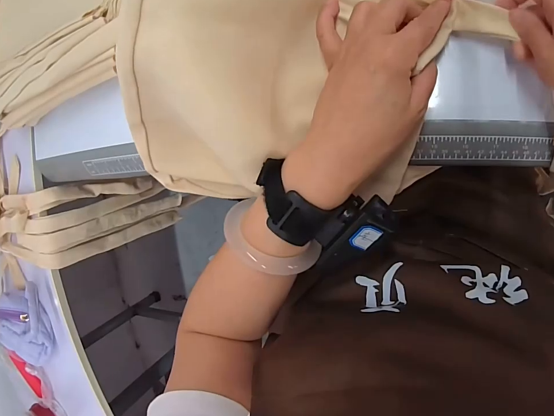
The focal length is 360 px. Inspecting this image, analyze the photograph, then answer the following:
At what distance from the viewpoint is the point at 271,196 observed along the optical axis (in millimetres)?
244

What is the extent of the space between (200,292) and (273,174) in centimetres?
12.4

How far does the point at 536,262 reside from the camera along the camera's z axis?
12.69 inches

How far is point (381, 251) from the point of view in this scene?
1.031 feet

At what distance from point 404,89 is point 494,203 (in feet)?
0.777

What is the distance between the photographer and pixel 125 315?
113.9 cm

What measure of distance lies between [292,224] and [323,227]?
31 millimetres

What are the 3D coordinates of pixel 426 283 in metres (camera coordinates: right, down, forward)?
(0.113, 0.059, 0.251)

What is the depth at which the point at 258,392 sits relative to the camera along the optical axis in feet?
0.666

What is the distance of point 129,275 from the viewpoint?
56.07 inches

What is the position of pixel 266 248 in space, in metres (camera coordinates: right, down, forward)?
(-0.008, 0.030, 0.266)

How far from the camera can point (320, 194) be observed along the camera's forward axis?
8.92 inches

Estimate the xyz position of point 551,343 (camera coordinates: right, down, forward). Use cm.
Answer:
(17.1, 9.1, 16.5)

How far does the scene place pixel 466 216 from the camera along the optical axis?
14.47 inches

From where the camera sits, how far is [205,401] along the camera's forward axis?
0.226 metres
